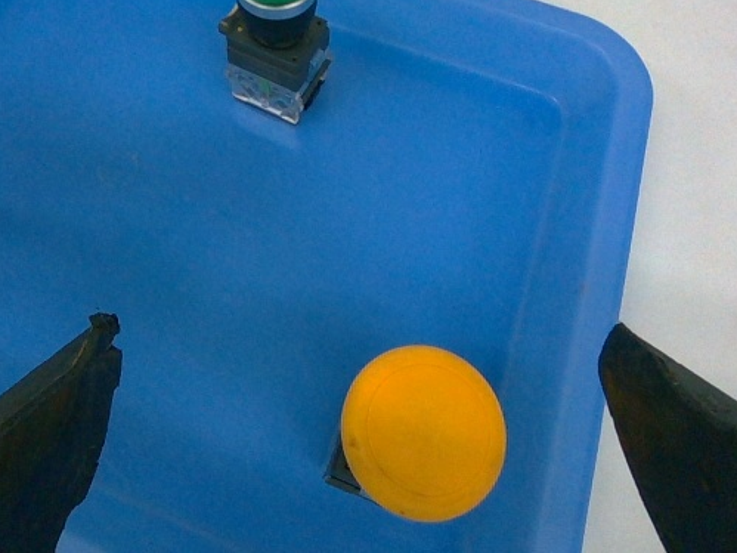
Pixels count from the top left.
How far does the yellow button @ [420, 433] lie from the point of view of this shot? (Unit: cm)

14.0 centimetres.

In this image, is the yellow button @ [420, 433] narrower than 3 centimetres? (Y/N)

N.

